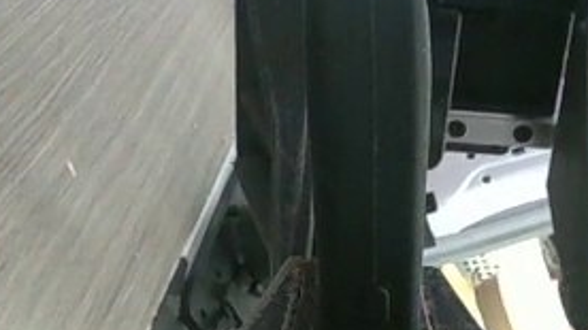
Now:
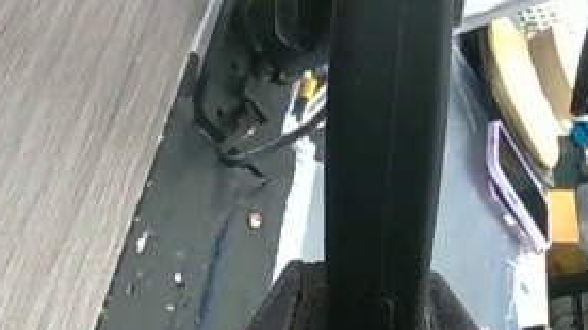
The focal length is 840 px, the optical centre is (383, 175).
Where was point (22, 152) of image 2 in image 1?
[33, 321]
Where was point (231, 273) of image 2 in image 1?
out of view
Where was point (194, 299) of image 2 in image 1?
out of view
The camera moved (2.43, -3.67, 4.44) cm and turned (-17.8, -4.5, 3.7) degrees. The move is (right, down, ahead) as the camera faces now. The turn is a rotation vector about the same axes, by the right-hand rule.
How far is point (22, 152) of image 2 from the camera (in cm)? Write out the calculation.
In image 1: (33, 321)
Lens distortion: small
Without the rotation = (33, 321) rotated by (17.8, 4.5, -3.7) degrees = (113, 77)
Shift in x = 113 - 22 = 91 px
Pixels from centre = 113 - 383 = -270 px
Depth = (focal length × move right - pixels from centre × move ahead) / shift = (840 × 2.43 - (-270) × 4.44) / 91 = (2041.2 - (-1198.8)) / 91 = 3240 / 91 = 35.6 cm
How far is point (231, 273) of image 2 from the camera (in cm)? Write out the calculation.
In image 1: out of view, so can't triangulate
Estimated depth ≈ 46.2 cm
